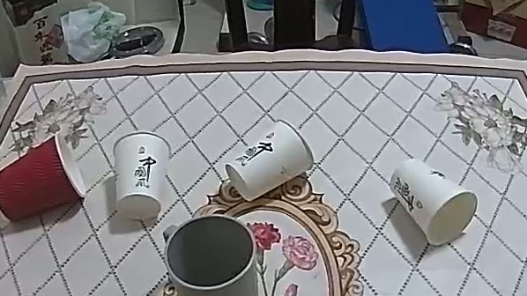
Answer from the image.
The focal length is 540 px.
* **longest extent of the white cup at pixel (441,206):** 103 millimetres
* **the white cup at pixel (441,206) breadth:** 60 millimetres
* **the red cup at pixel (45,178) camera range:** 587 millimetres
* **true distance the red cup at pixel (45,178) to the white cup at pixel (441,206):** 458 millimetres
